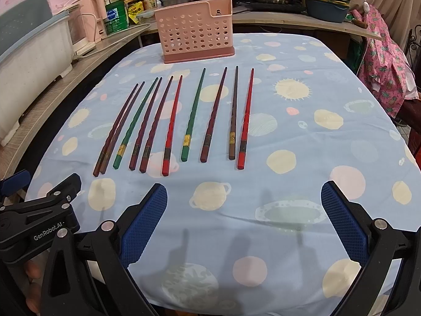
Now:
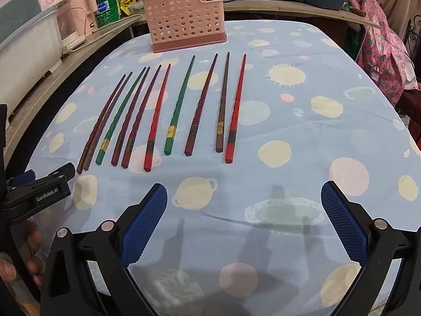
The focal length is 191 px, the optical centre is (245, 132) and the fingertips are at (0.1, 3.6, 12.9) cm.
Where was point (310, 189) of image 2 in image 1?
[313, 192]
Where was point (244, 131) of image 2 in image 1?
[253, 141]
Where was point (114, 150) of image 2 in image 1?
[131, 155]
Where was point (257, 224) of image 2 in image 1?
[266, 222]
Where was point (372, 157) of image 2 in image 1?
[369, 165]
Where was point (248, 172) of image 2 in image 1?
[258, 178]
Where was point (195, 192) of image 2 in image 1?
[210, 194]
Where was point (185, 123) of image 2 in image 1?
[200, 133]
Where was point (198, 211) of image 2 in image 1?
[213, 212]
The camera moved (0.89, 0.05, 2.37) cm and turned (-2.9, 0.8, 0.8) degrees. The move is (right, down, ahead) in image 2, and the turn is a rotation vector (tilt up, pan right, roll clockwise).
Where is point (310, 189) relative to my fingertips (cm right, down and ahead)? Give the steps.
In image 1: (313, 192)
Lens distortion: small
Corrected for the turn = (313, 192) rotated by (2.9, -0.8, -0.8) degrees = (310, 180)
Shift in y = 180 - 189 = -9 px, too small to triangulate
Depth ≈ 16.4 cm
Right of the camera ≈ 6.1 cm
Down from the camera ≈ 5.3 cm
From the fingertips = (right, down, depth) - fingertips = (6.1, 5.3, 16.4) - (0.1, 3.6, 12.9) = (6.0, 1.7, 3.5) cm
Is that point where the fingertips would close? no
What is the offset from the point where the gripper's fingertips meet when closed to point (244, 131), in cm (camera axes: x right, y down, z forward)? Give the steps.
In image 1: (253, 141)
Lens distortion: small
Corrected for the turn = (253, 141) rotated by (2.9, -0.8, -0.8) degrees = (250, 131)
Shift in x = 250 - 244 = 6 px, too small to triangulate
Depth ≈ 21.7 cm
Right of the camera = (x - centre x) × depth / focal length = (244 - 245) × 21.7 / 191 = -0.1 cm
Down from the camera = (y - centre y) × depth / focal length = (131 - 132) × 21.7 / 191 = -0.1 cm
From the fingertips = (right, down, depth) - fingertips = (-0.1, -0.1, 21.7) - (0.1, 3.6, 12.9) = (-0.2, -3.7, 8.8) cm
Is that point where the fingertips would close? no
